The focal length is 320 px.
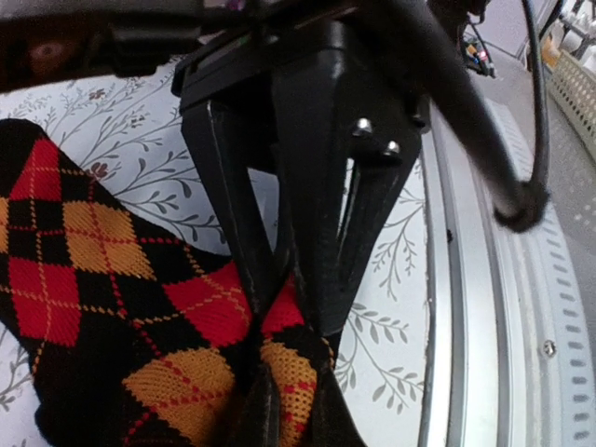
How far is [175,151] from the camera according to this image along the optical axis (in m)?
0.169

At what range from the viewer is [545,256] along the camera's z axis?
16.7 centimetres

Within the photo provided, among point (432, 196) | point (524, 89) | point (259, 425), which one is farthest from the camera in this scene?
point (524, 89)

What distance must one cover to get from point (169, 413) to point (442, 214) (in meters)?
0.169

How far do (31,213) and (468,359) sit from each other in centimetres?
21.1

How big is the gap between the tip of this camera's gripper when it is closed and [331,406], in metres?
0.027

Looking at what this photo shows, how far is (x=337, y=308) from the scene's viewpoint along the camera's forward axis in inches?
3.75

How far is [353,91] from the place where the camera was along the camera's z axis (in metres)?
0.069

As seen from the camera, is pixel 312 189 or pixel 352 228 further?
pixel 352 228

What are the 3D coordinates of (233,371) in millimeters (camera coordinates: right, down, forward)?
(-19, 47, 90)

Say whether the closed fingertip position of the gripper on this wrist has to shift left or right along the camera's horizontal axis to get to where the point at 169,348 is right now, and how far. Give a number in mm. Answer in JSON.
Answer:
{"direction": "left", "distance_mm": 40}

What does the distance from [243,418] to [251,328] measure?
0.038 meters

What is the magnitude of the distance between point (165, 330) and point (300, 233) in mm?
57

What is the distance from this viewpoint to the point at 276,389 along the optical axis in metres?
0.077

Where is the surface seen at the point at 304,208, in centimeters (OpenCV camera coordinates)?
(0.2, -0.3, 8.1)

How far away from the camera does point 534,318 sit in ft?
0.452

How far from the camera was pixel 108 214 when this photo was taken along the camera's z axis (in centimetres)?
12.0

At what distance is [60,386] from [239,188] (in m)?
0.091

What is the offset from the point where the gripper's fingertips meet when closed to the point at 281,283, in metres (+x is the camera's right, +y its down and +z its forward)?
(-0.005, -0.030, 0.015)

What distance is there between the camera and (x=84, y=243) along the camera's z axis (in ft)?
0.361

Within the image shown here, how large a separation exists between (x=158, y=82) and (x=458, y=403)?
0.894 ft

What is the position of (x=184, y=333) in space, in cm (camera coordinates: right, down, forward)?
(-3.6, 3.7, 9.5)

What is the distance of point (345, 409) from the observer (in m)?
0.067

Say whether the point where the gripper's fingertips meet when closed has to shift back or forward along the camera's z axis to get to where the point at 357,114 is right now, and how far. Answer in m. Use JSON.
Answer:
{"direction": "back", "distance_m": 0.021}

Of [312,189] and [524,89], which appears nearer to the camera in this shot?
[312,189]

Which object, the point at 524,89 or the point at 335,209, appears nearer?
the point at 335,209

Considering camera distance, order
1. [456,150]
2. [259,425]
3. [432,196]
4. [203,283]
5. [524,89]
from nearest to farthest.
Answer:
[259,425], [203,283], [432,196], [456,150], [524,89]
